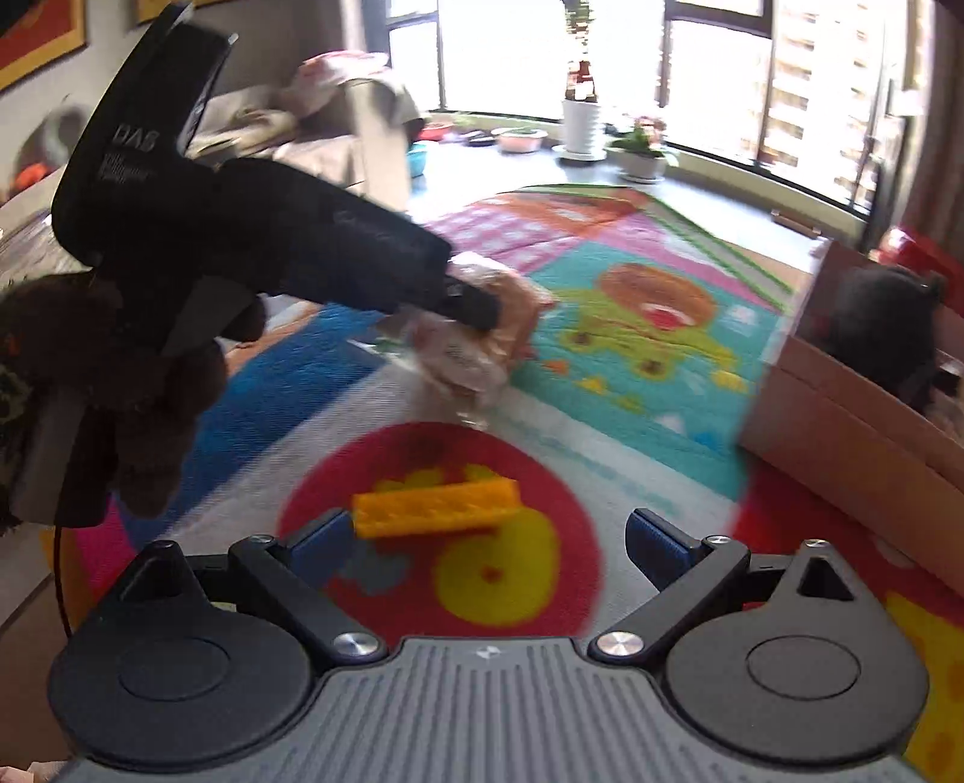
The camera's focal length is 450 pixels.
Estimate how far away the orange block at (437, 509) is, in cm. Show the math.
True span ≈ 2.0 cm
Edges: (434, 485), (440, 533)
Apparent span = √((440 - 434)² + (533 - 485)²) = 48 px
Distance = focal length × true span / apparent span = 450 × 2.0 / 48 = 18.8 cm
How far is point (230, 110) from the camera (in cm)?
134.8
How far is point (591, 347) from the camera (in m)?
0.263
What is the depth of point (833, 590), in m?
0.064
